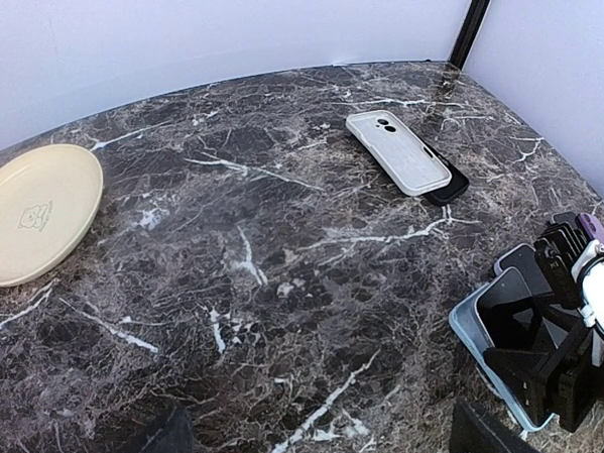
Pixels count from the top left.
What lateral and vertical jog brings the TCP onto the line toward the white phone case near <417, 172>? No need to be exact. 12 centimetres right, 0 centimetres up
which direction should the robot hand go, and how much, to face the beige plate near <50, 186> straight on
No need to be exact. 32 centimetres left, 2 centimetres up
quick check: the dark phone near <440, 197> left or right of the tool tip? right
